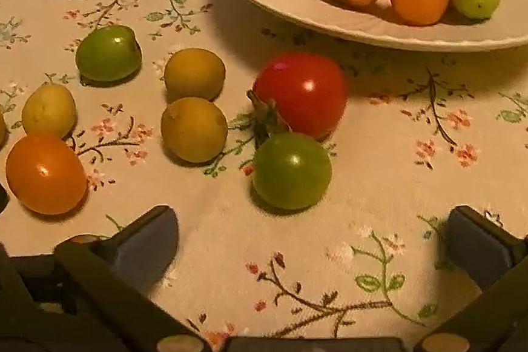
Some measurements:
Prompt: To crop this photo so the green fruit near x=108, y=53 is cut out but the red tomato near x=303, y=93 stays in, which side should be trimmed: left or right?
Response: left

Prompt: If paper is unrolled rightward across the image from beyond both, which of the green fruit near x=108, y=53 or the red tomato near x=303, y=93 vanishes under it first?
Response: the green fruit

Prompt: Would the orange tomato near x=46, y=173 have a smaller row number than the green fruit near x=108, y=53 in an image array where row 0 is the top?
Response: no

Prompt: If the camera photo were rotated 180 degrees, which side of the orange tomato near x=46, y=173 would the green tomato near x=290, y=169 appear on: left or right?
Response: left

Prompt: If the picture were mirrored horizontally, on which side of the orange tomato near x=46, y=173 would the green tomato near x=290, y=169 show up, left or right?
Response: left

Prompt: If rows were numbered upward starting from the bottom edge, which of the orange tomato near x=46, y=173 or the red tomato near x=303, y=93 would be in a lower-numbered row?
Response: the orange tomato

